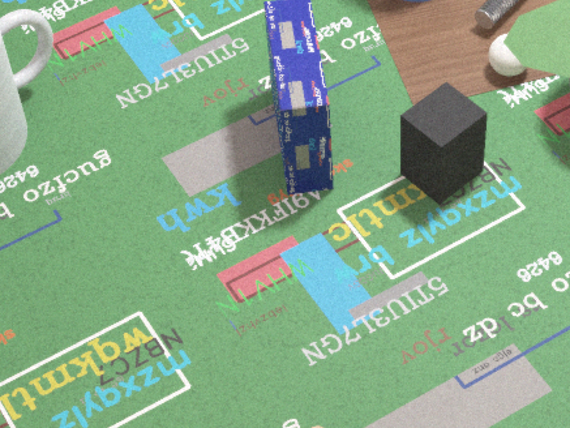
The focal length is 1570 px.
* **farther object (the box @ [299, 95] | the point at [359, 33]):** The point at [359, 33]
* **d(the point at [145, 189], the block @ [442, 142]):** 197 millimeters
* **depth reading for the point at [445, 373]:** 914 millimeters
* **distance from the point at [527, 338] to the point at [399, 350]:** 76 millimeters
